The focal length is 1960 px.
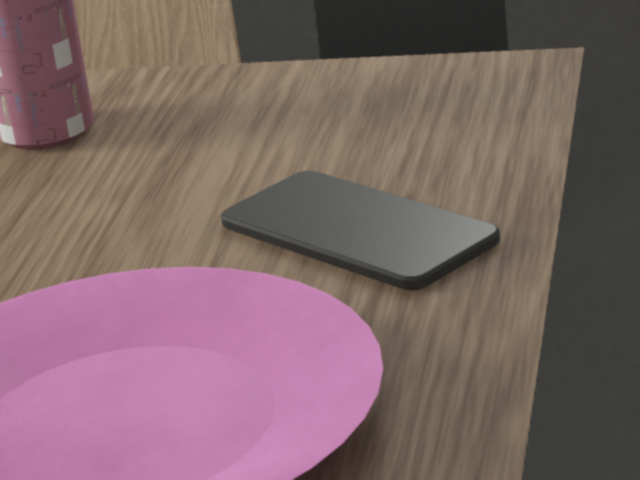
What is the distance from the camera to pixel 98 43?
145.7 cm

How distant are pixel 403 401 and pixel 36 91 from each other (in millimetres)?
423

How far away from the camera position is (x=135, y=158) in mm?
1246

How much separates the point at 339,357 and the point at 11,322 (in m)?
0.185

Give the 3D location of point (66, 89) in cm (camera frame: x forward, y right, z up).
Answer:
(126.3, -16.3, 9.7)

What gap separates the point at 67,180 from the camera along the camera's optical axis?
122.6cm

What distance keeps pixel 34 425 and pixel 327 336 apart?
0.491ft

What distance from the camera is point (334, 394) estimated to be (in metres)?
0.922

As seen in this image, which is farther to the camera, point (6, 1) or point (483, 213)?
point (6, 1)

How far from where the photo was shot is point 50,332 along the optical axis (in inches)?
40.09

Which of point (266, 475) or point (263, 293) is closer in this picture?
point (266, 475)

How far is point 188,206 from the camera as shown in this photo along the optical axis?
1170 mm

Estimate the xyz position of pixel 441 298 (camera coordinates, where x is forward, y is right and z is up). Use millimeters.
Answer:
(1028, 64, -31)

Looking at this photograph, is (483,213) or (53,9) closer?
(483,213)

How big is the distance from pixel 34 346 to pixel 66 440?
3.60 inches

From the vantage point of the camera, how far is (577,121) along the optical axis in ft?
10.917

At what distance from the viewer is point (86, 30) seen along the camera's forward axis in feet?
4.879
